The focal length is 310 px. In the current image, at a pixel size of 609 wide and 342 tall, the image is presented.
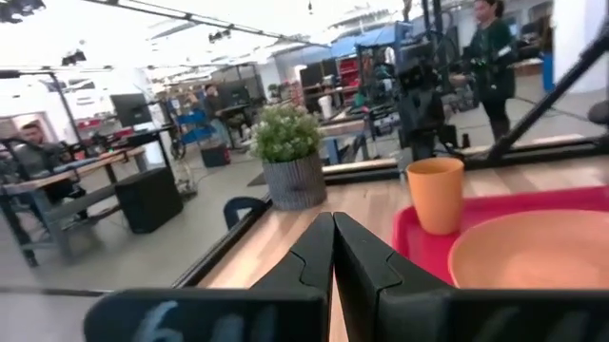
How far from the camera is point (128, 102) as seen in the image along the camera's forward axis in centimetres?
402.5

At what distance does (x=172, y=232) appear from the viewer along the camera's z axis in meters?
3.202

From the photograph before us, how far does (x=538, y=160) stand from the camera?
650mm

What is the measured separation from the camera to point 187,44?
501.2 cm

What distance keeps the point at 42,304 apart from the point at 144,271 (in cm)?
73.2

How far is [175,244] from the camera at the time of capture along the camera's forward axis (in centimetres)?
290.0

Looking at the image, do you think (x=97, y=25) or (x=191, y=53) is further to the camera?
(x=191, y=53)

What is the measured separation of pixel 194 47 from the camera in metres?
5.049

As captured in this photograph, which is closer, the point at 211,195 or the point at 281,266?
the point at 281,266

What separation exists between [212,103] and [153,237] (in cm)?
273.3

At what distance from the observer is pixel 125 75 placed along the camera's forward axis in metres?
4.754

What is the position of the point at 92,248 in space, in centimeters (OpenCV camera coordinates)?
(-228.3, 79.7, 325.5)

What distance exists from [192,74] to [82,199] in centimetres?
270.6

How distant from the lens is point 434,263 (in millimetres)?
408

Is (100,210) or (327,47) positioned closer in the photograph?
(100,210)

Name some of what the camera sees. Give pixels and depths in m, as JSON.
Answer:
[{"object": "cup", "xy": [435, 193], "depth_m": 0.435}, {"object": "plate", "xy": [533, 249], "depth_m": 0.382}]

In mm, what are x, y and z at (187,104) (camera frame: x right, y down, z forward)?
(-2000, -1160, 5169)

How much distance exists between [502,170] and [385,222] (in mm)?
313
